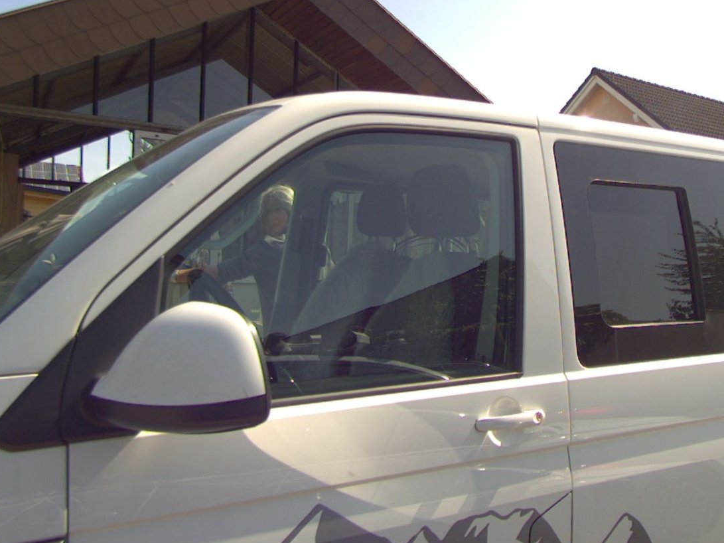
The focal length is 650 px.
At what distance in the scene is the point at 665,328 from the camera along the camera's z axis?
6.09ft

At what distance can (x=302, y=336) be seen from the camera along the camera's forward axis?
9.51 feet

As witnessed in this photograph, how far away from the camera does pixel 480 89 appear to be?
1.64 metres

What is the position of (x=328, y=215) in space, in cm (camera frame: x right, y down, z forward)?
(-8, -12, 149)

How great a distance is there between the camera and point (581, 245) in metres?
1.66

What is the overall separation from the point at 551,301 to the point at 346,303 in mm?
1225

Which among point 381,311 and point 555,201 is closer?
point 555,201

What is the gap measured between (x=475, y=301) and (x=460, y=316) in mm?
61

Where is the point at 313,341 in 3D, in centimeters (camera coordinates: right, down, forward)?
(-20, 28, 276)

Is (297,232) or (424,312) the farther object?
(297,232)

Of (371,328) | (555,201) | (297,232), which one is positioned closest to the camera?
(555,201)

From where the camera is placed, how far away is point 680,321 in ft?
6.16

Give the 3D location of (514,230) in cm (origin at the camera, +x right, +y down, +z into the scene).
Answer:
(34, -9, 142)

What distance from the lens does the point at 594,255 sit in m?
1.73

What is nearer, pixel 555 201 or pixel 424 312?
pixel 555 201

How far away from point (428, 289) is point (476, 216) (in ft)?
1.12

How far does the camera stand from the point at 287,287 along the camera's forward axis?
9.75 ft

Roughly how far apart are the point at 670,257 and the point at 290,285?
64.0 inches

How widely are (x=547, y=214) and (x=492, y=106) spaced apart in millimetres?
285

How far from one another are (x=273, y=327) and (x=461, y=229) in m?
1.47

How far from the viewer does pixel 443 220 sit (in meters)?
1.70

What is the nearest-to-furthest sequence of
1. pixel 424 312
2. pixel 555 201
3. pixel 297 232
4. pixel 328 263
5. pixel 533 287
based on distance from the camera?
pixel 533 287
pixel 555 201
pixel 424 312
pixel 328 263
pixel 297 232

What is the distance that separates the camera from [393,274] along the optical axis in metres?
1.84
